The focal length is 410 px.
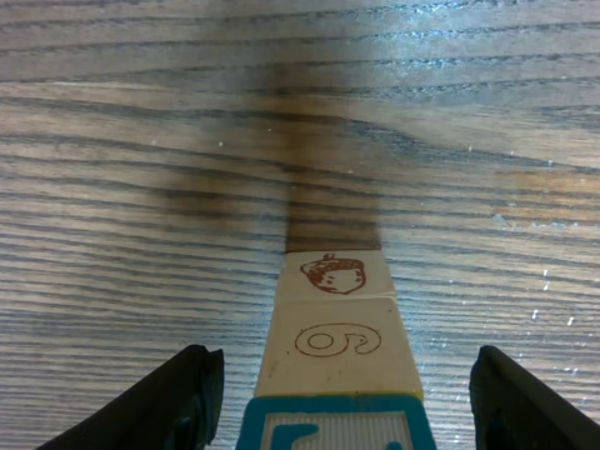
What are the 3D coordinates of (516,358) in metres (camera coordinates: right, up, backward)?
(0.075, -0.046, -0.134)

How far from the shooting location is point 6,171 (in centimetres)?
12.4

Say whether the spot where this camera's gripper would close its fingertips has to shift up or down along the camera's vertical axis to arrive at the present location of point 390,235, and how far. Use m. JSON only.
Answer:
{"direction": "up", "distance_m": 0.031}

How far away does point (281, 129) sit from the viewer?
0.115 m

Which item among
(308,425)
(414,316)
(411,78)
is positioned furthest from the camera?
(414,316)

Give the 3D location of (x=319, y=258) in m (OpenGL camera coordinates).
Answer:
(0.006, -0.010, -0.121)

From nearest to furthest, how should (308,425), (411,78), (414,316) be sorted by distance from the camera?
(308,425) → (411,78) → (414,316)

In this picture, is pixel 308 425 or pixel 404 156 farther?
pixel 404 156

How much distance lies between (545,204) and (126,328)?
13.9 centimetres

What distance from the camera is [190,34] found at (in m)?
0.108

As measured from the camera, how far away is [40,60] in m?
0.113

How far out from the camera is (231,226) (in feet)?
0.411

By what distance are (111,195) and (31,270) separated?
39 millimetres

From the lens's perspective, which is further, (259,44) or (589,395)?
(589,395)

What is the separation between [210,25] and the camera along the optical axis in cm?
10.7

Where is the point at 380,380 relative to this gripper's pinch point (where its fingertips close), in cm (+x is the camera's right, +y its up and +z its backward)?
(0.8, 0.6, 2.2)

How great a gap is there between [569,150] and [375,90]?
0.059 metres

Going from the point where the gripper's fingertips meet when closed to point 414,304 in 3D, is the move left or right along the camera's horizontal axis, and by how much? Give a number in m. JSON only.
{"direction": "right", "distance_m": 0.031}

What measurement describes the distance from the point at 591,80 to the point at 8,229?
6.90 inches

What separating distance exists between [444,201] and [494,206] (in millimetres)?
15

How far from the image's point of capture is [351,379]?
73 mm

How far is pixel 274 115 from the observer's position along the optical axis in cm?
11.3

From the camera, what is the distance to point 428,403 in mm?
143

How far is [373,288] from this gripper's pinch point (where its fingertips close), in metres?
0.023

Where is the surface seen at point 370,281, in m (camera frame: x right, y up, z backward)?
(0.019, -0.015, -0.107)

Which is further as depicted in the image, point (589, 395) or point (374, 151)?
point (589, 395)

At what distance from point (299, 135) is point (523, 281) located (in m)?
0.084
